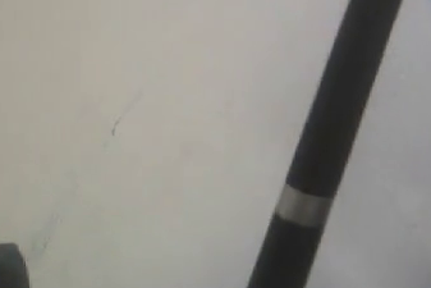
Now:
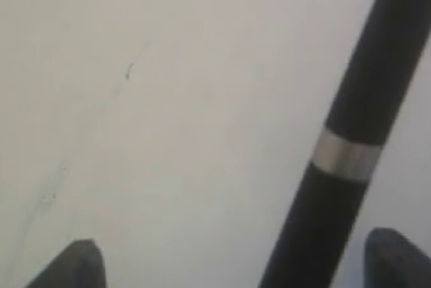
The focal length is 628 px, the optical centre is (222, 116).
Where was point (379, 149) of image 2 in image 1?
[330, 199]
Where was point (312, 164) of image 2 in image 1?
[277, 214]
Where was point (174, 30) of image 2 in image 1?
[155, 89]
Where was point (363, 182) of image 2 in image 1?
[318, 228]
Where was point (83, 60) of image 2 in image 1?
[71, 117]
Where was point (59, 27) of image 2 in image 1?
[47, 86]
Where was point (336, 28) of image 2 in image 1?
[299, 89]
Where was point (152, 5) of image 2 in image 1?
[135, 67]
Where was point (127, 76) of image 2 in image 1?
[112, 131]
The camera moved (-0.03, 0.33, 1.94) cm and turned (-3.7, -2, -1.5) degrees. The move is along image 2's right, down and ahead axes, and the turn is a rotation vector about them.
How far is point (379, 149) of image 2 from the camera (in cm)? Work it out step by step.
Same point in image 1: (330, 199)
Lens distortion: small
With the camera's turn undone = (330, 199) rotated by (3.7, 2, 1.5) degrees = (350, 162)
Shift in x = 350 − 379 = -29 px
Pixels from centre = 350 − 222 = 128 px
Depth = (focal length × move right − pixels from centre × move ahead) ÷ shift = (628 × (-0.03) − 128 × 1.94) ÷ (-29) = (-18.84 − 248.32) ÷ (-29) = -267.16 ÷ (-29) = 9.2 cm
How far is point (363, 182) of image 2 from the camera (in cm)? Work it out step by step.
Same point in image 1: (318, 228)
Lens distortion: small
With the camera's turn undone = (318, 228) rotated by (3.7, 2, 1.5) degrees = (337, 190)
Shift in x = 337 − 363 = -26 px
Pixels from centre = 337 − 222 = 115 px
Depth = (focal length × move right − pixels from centre × move ahead) ÷ shift = (628 × (-0.03) − 115 × 1.94) ÷ (-26) = (-18.84 − 223.1) ÷ (-26) = -241.94 ÷ (-26) = 9.3 cm
